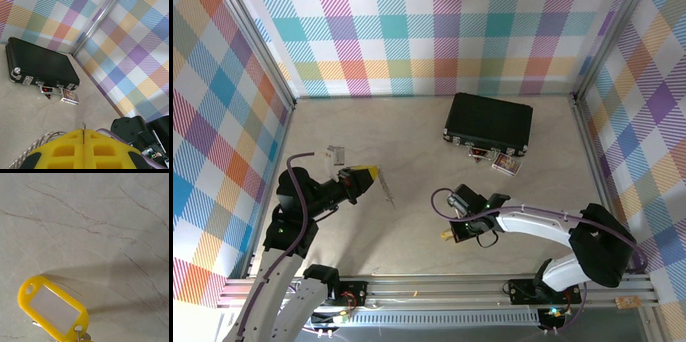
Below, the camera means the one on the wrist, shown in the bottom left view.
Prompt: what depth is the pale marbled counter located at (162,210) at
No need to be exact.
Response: Around 4 in.

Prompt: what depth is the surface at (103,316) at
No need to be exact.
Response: Around 5 in.

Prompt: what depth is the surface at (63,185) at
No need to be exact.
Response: Around 4 in.

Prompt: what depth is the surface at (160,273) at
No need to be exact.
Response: Around 4 in.

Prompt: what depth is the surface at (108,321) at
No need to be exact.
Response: Around 5 in.

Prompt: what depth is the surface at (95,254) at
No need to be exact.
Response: Around 4 in.

